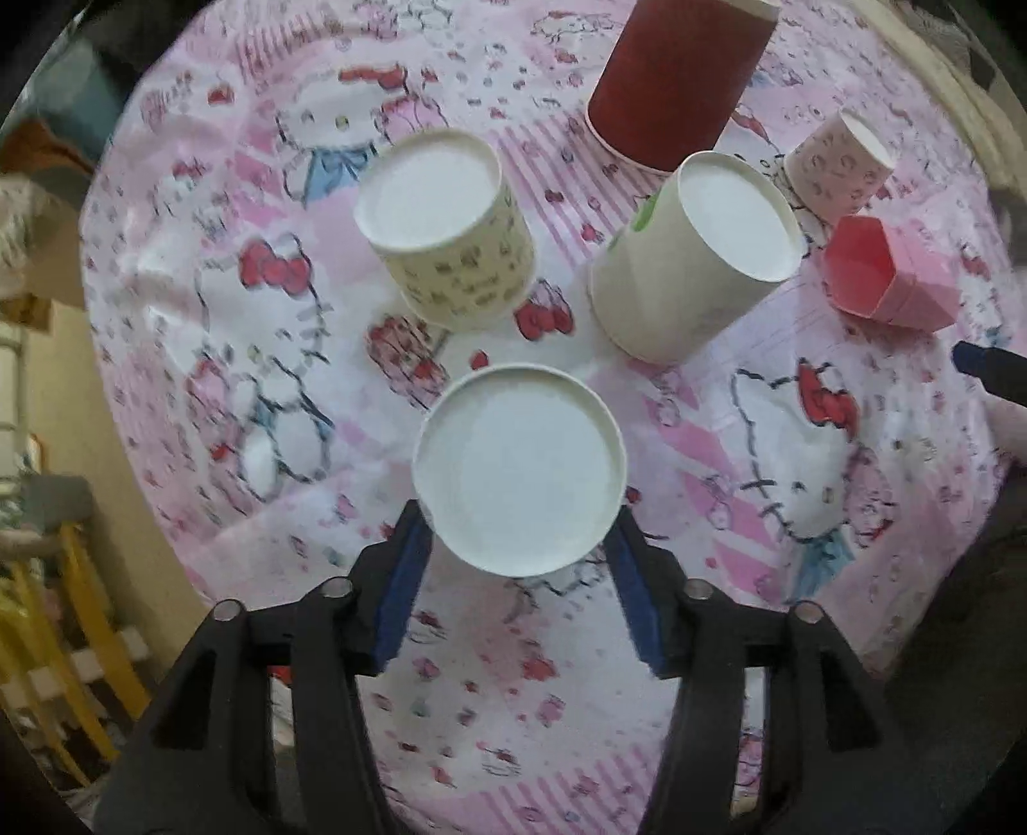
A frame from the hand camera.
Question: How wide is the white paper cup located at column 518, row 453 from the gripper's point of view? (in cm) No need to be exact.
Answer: 5

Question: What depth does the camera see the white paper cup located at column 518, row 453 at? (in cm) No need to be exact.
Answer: 9

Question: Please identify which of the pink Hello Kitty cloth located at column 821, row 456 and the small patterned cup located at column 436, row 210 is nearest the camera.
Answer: small patterned cup

